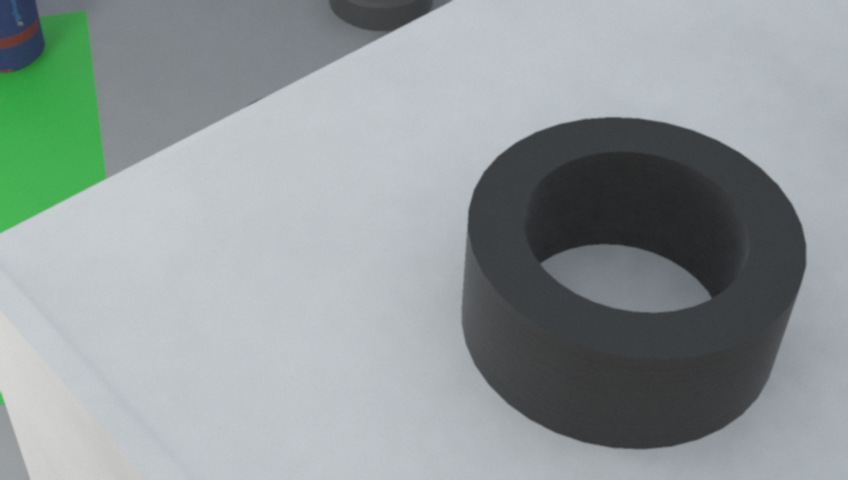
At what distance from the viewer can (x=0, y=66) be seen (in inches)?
49.18

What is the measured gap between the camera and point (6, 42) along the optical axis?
1232mm

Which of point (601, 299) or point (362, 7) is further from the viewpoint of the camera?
point (362, 7)

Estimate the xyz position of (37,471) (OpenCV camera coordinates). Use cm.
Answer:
(-16.7, 10.0, 57.3)

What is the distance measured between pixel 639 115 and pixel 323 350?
0.18 meters

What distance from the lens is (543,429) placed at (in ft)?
1.47

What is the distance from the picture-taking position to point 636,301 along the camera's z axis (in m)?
0.49

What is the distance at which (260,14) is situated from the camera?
1.34 m

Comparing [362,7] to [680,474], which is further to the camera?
[362,7]

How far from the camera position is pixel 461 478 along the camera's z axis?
0.43 m

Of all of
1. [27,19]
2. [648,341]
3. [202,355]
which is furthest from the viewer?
[27,19]

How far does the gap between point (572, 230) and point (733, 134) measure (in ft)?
0.33

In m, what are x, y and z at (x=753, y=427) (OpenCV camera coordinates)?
(0.112, 0.064, 0.450)

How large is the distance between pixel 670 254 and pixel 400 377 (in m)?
0.12

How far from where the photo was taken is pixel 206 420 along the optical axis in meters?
0.45

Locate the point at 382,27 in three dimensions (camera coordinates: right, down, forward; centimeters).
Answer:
(-4.1, -21.1, 131.6)

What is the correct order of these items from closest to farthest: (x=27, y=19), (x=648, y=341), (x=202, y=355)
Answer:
1. (x=648, y=341)
2. (x=202, y=355)
3. (x=27, y=19)

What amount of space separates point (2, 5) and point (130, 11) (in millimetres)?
159

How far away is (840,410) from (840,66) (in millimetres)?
194

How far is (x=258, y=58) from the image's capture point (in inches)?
50.74

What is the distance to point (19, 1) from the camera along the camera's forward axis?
121.6 centimetres

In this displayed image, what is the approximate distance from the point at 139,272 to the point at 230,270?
0.03 m
